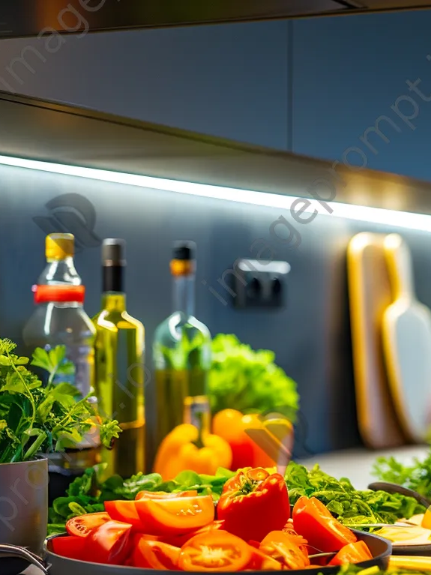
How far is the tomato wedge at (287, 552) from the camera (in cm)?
101.5
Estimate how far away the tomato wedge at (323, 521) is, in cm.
109.9
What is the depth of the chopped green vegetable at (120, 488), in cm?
133.6
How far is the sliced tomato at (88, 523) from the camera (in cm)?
107.0
